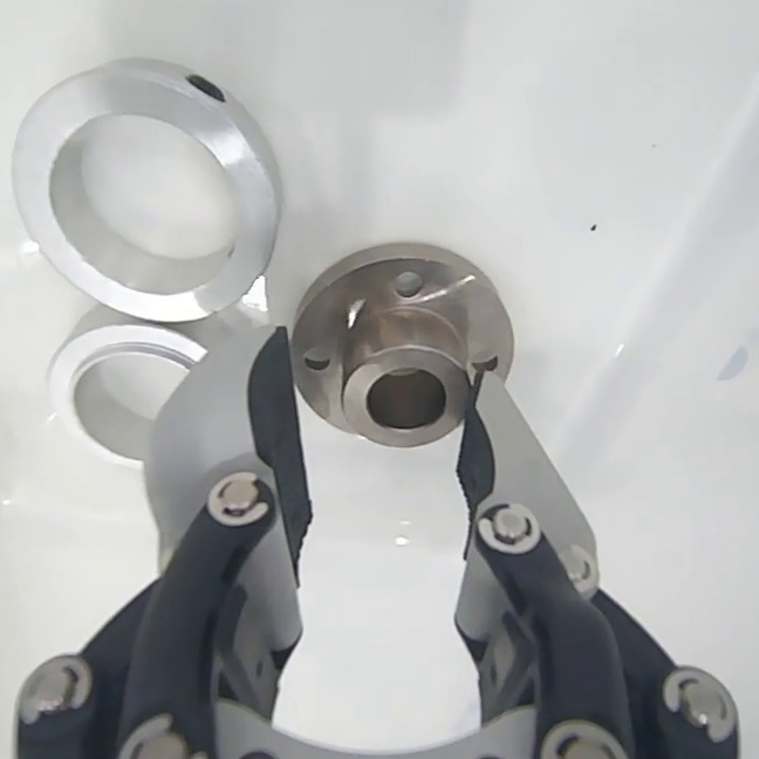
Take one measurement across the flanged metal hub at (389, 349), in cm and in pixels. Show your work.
Real size ≈ 5.2 cm
Edge pixels: (326, 421), (468, 262)
Size in the image = √((468 - 326)² + (421 - 262)²) = 213 px
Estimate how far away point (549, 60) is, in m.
0.11
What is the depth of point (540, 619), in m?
0.07
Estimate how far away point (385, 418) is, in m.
0.14
